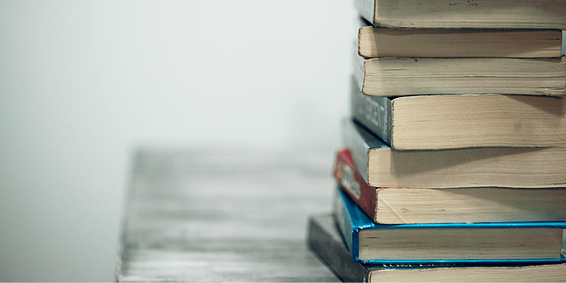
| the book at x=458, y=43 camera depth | 44.9 cm |
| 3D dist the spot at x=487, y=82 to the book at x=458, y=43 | 2.7 cm |
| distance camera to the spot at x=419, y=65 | 44.9 cm |
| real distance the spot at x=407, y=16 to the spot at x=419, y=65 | 2.8 cm |
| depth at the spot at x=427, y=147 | 44.8 cm |
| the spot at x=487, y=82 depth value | 45.1 cm |
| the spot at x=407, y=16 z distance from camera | 44.0 cm |
